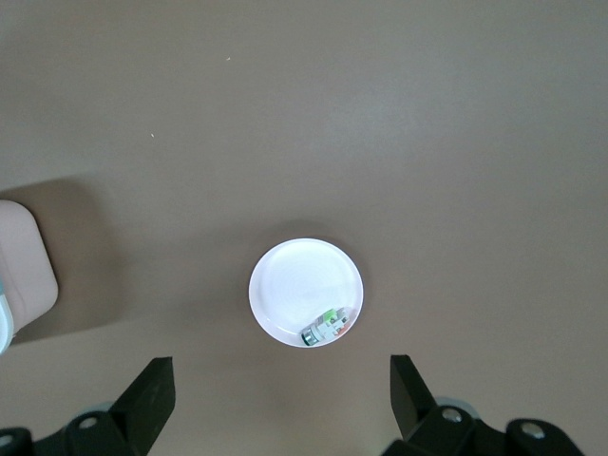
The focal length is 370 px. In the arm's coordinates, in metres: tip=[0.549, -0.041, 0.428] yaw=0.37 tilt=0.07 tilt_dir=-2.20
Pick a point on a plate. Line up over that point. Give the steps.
Plate: pixel (305, 277)
Spot straight below the gripper: (312, 225)
Gap right in the picture ≈ -0.012 m
Gap up in the picture ≈ -0.086 m
Picture right, in the arm's axes = (cos(yaw), sin(yaw)) = (cos(0.37), sin(0.37)) = (0.932, 0.362)
Picture up, in the arm's axes = (-sin(yaw), cos(yaw)) = (-0.362, 0.932)
Move = gap right × picture right + gap up × picture up = -0.012 × (0.932, 0.362) + (-0.086) × (-0.362, 0.932) = (0.020, -0.084) m
New position = tip + move = (0.549, -0.041) + (0.020, -0.084) = (0.569, -0.125) m
Distance to move = √(0.020² + (-0.084)²) = 0.086 m
Lined up before moving (within 0.02 m)? 0.086 ≥ 0.02, so no
